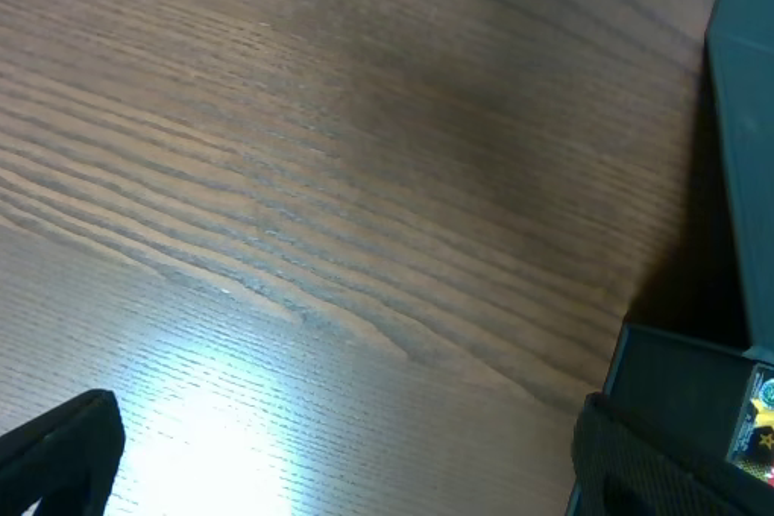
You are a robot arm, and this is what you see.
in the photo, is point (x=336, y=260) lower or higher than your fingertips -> higher
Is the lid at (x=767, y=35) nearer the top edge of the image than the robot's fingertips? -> yes
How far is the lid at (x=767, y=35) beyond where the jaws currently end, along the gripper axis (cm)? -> 22.4
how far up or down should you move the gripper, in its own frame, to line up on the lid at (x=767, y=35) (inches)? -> up by 2.2
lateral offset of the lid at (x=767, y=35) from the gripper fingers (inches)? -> right by 9.3
